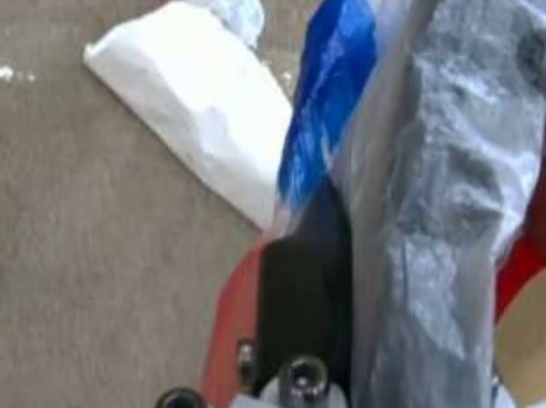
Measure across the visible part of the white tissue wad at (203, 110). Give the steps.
Physical size ≈ 10.7 cm
Opposite edges: (168, 145), (257, 58)
Apparent size = √((257 - 168)² + (145 - 58)²) = 124 px
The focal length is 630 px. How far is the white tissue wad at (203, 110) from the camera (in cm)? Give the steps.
Depth = focal length × physical size / apparent size = 630 × 10.7 / 124 = 54.4 cm
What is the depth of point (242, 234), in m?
0.543
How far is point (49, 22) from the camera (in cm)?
50.9
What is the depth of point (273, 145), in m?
0.541
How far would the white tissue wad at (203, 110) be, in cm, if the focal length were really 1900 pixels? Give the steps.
Depth = focal length × physical size / apparent size = 1900 × 10.7 / 124 = 164.0 cm
